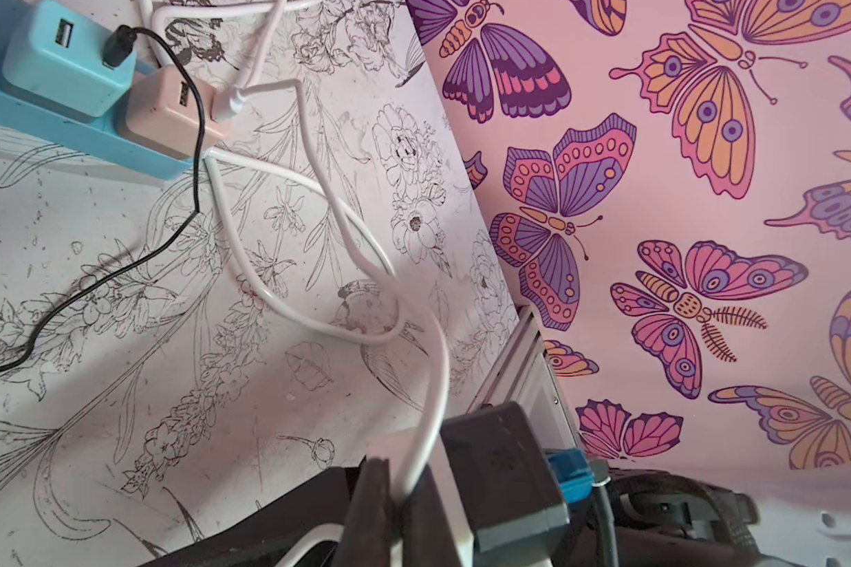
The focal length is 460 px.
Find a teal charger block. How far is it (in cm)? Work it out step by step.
Location: (56, 68)
Endpoints: (49, 102), (92, 21)
Apparent size = √((92 − 49)² + (102 − 21)²) = 92 px
Real size ≈ 3.8 cm
Depth = focal length × real size / apparent size = 460 × 3.8 / 92 = 19.0 cm
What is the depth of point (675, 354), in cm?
62.9
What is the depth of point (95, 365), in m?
0.241
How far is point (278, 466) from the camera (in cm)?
31.0
